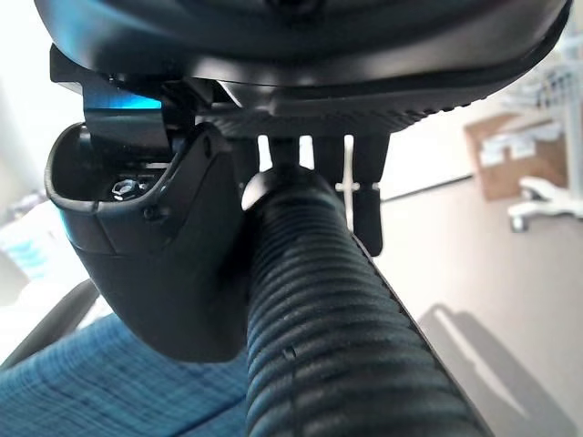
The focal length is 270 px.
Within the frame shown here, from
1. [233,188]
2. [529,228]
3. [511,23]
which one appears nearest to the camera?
[511,23]

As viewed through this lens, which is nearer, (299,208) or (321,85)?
(321,85)

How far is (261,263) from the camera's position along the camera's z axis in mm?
71

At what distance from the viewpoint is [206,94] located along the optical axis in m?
0.065

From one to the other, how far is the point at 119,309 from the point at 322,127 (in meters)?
0.074

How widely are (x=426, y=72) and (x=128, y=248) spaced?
69 millimetres

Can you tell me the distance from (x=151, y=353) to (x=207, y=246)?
76mm

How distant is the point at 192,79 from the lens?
5.9 cm

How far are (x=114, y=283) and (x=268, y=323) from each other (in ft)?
0.118

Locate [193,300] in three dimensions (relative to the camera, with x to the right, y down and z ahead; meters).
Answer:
(-0.025, 0.019, 0.069)

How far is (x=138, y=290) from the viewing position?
0.064 metres

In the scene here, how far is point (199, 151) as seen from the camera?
6.0 centimetres

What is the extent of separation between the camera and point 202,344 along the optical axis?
77 millimetres

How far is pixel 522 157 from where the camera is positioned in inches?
47.77

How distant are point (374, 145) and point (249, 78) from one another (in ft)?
0.239

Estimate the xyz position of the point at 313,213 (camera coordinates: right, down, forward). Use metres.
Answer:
(0.007, -0.004, 0.082)

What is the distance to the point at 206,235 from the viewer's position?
0.216ft

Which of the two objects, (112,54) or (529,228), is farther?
(529,228)

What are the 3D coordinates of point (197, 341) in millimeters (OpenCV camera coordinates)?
(-26, 32, 76)

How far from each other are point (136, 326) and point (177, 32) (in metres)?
0.064

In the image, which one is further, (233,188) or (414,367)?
(233,188)

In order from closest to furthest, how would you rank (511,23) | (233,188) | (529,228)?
1. (511,23)
2. (233,188)
3. (529,228)

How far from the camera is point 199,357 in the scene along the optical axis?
3.10 inches
